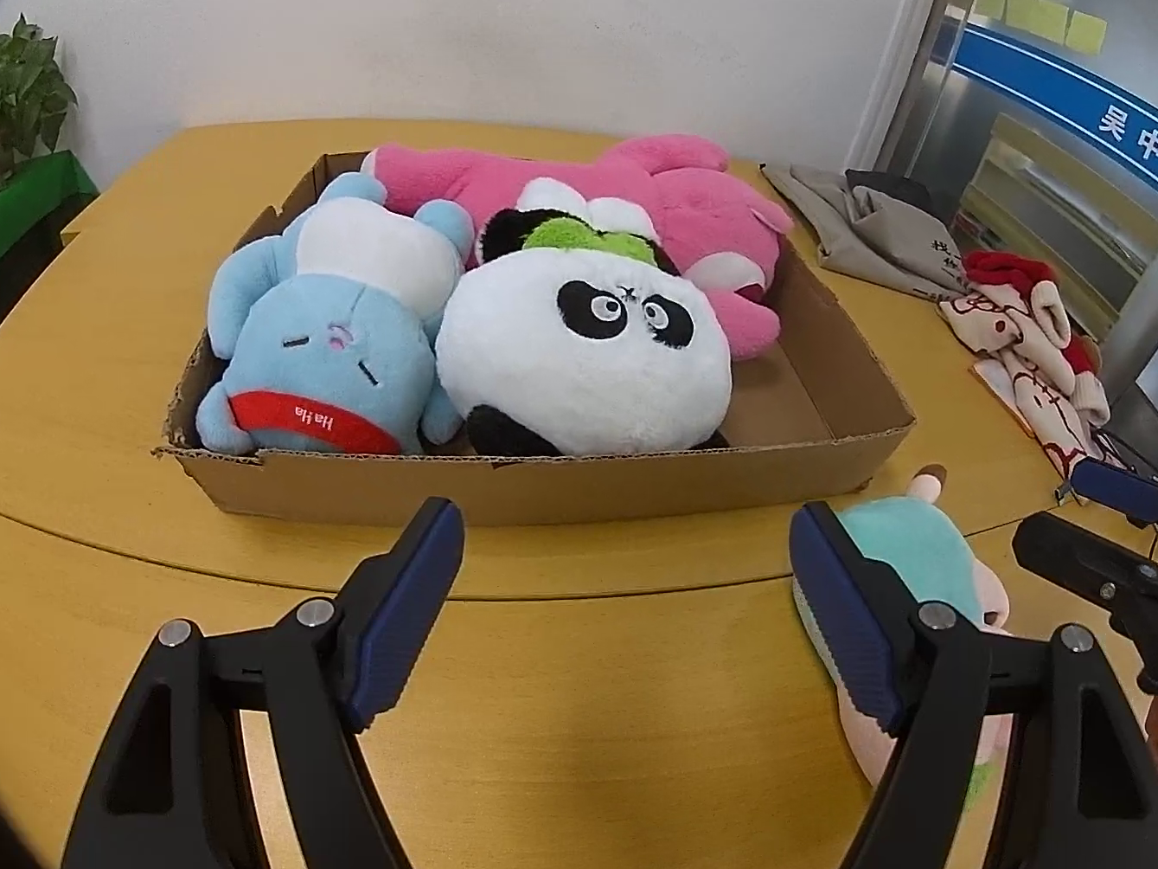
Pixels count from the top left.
If the panda plush seen at <576, 344> slid steadily leftward across the picture while the blue plush seen at <326, 313> stayed put, would their side-to-side gap shrink at first?
Yes

If one person said the panda plush seen at <576, 344> is left of the blue plush seen at <326, 313> and another said the blue plush seen at <326, 313> is left of the panda plush seen at <576, 344>, which claim would be right, the second claim or the first claim?
The second claim

Would panning the wrist camera slightly left bring the cardboard box seen at <816, 415> nearer the image centre?
No

